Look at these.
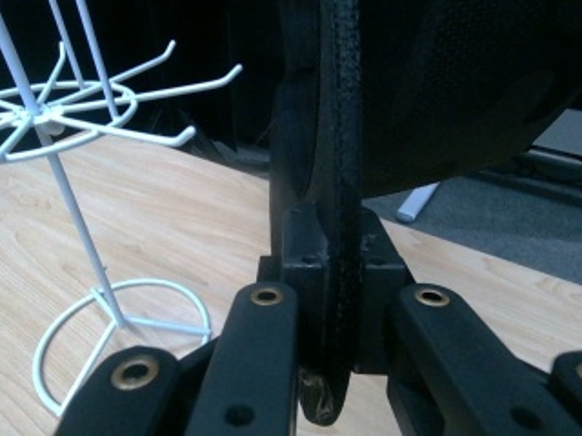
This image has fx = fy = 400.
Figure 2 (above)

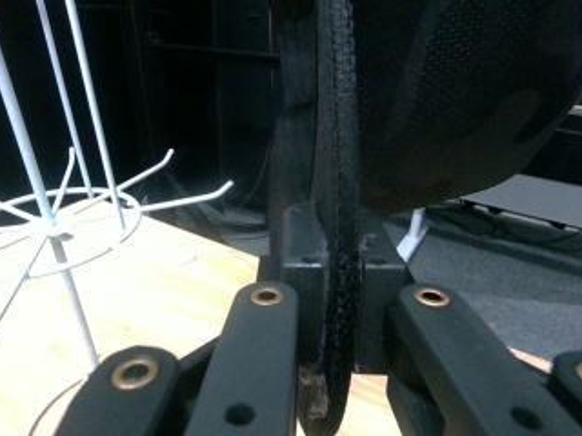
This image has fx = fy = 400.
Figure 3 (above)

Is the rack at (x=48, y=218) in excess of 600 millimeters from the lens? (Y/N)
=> N
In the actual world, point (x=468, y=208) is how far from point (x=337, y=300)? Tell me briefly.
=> 2006 millimeters or so.
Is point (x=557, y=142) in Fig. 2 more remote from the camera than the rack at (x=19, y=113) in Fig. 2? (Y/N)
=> Y
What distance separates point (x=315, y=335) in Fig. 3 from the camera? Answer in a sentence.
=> It's roughly 83 millimeters from the lens.
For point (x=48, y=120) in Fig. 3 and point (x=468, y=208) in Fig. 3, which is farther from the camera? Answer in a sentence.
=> It would be point (x=468, y=208) in Fig. 3.
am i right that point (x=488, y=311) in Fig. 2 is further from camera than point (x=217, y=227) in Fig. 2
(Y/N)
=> N
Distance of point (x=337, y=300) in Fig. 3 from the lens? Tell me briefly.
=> Roughly 79 millimeters from the viewpoint.
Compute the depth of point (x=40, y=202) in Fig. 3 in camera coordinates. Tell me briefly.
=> 221 millimeters or so.
